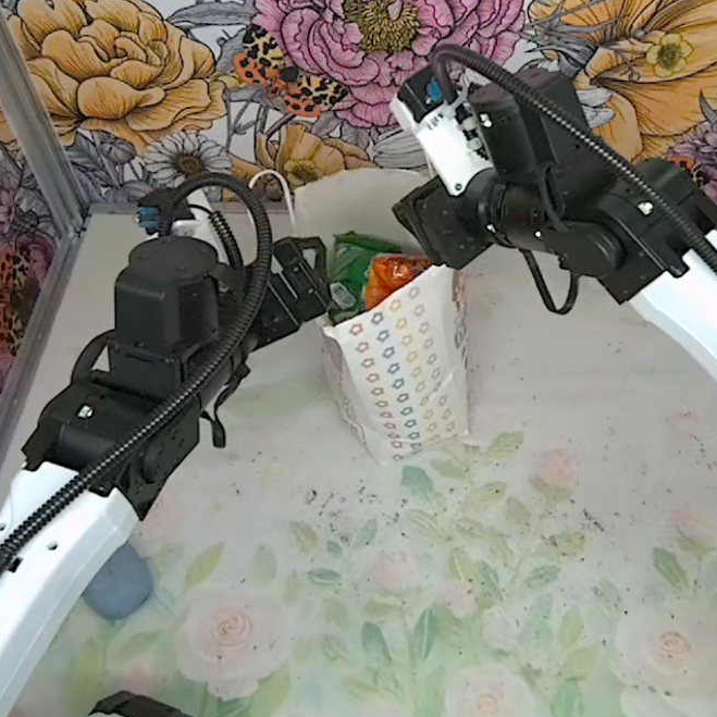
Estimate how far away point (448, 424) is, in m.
0.944
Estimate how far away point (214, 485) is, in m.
0.954
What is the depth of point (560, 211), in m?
0.533
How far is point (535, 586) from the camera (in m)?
0.883
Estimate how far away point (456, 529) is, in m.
0.917
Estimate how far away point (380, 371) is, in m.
0.825
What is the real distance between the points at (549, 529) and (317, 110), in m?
0.634
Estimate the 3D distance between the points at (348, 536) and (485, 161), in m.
0.480
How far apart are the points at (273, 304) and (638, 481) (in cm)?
53.2
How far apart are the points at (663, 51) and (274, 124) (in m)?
0.537
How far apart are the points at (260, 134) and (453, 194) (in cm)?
62.1
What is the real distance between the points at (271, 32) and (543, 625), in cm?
77.2
